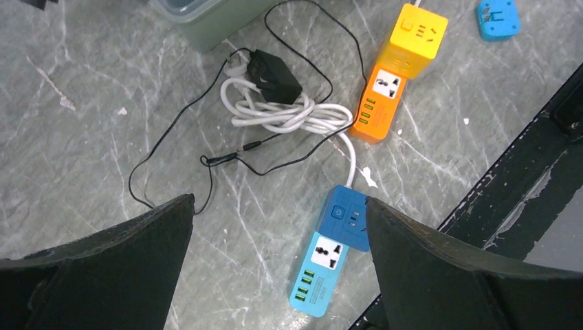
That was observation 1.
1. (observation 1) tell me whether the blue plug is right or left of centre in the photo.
right
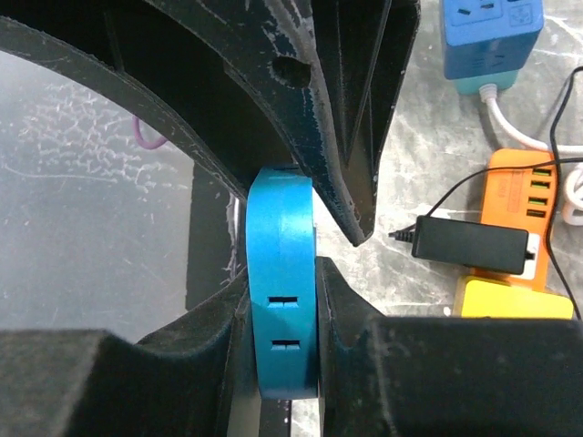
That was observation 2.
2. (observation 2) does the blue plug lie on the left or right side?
right
